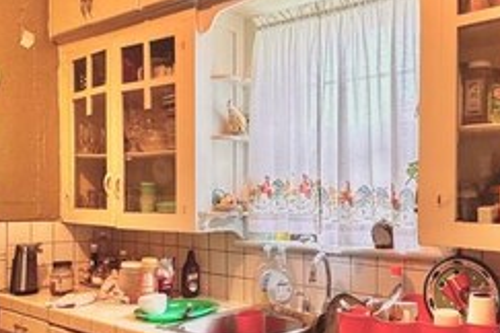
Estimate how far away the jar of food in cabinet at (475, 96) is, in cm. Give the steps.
Edge pixels: (477, 60), (477, 123)
True span ≈ 16.7 cm
Apparent span = 123 − 60 = 63 px
Focal length ≈ 520 px
Depth = focal length × true span / apparent span = 520 × 16.7 / 63 = 137.8 cm
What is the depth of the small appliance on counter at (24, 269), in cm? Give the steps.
Edge pixels: (24, 243), (24, 296)
True span ≈ 23.5 cm
Apparent span = 296 − 243 = 53 px
Depth = focal length × true span / apparent span = 520 × 23.5 / 53 = 230.6 cm
